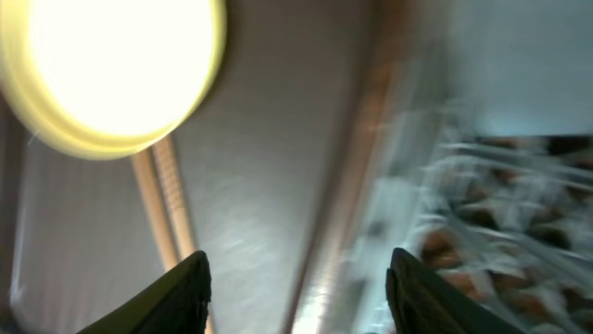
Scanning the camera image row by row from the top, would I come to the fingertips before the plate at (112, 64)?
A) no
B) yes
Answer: A) no
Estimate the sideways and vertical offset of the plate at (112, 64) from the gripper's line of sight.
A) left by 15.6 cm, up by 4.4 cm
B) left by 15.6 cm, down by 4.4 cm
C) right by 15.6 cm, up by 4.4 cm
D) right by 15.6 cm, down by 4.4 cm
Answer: A) left by 15.6 cm, up by 4.4 cm
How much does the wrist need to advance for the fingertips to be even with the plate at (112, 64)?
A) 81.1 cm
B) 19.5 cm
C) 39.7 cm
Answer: B) 19.5 cm
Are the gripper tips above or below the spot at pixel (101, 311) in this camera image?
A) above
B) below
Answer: A) above
